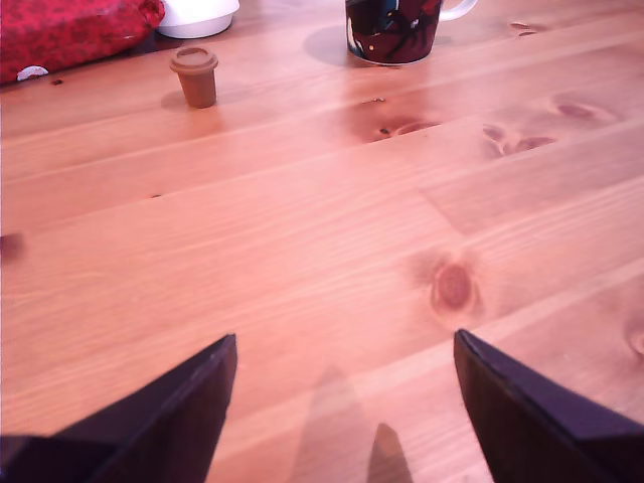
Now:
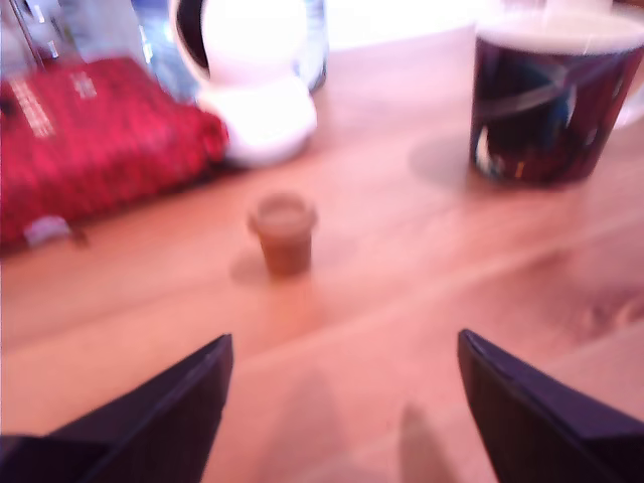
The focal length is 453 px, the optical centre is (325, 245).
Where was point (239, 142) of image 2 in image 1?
[175, 17]
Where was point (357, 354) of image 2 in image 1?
[236, 145]
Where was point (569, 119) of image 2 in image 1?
[398, 10]
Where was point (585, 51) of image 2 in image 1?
out of view
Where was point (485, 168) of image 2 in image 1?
[354, 49]
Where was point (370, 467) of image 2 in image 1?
[230, 187]
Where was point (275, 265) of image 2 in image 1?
[189, 94]
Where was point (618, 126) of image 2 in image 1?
[465, 27]
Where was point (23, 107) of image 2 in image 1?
out of view
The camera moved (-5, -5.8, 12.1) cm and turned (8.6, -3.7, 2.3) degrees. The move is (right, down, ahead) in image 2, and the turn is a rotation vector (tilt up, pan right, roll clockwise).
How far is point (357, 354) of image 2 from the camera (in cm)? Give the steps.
Same point in image 1: (236, 145)
Lens distortion: small
Without the rotation = (236, 145) rotated by (-8.6, 3.7, -2.3) degrees = (265, 218)
Shift in y = 218 - 354 = -136 px
Pixels from centre = 218 - 245 = -27 px
Depth = (focal length * move down - pixels from centre * move ahead) / shift = (453 * (-5.8) - (-27) * 12.1) / (-136) = (-2627.4 - (-326.7)) / (-136) = -2300.7 / (-136) = 16.9 cm
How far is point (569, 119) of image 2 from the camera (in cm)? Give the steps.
Same point in image 1: (398, 10)
Lens distortion: small
Without the rotation = (398, 10) rotated by (-8.6, 3.7, -2.3) degrees = (415, 85)
Shift in x = 415 - 569 = -154 px
Pixels from centre = 415 - 325 = 90 px
Depth = (focal length * move right - pixels from centre * move ahead) / shift = (453 * (-5) - 90 * 12.1) / (-154) = (-2265 - 1089) / (-154) = -3354 / (-154) = 21.8 cm
